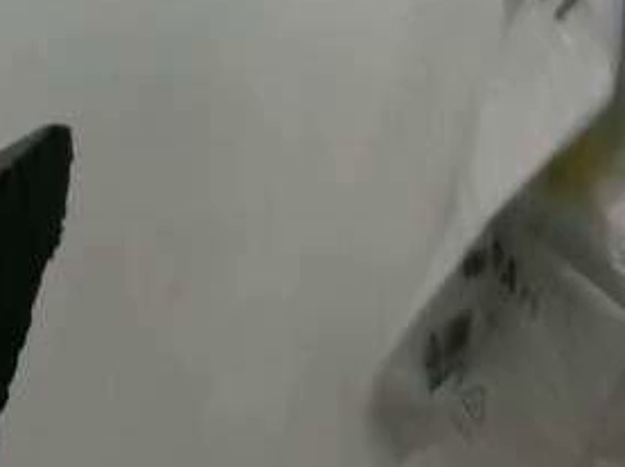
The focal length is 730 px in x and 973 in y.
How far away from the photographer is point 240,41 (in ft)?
1.465

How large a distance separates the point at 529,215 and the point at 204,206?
8.24 inches

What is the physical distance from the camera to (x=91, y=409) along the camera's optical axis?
0.494 m

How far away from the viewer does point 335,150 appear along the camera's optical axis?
1.556ft

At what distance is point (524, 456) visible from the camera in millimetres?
530

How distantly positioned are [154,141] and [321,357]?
160 millimetres

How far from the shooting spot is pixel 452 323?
47.3 cm

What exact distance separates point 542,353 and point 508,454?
0.067 meters

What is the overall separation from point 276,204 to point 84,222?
0.122m

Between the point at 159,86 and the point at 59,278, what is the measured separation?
11.4cm

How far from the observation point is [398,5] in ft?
1.495

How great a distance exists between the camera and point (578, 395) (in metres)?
0.509

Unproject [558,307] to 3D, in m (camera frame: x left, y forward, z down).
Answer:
(-0.161, 0.486, 0.036)

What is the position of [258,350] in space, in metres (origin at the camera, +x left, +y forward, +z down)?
(0.036, 0.502, 0.059)

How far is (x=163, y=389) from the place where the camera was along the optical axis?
49.8 centimetres

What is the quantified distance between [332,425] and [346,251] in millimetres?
97

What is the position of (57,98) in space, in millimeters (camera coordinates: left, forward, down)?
(155, 438, -62)

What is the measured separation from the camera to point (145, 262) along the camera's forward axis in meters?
0.474
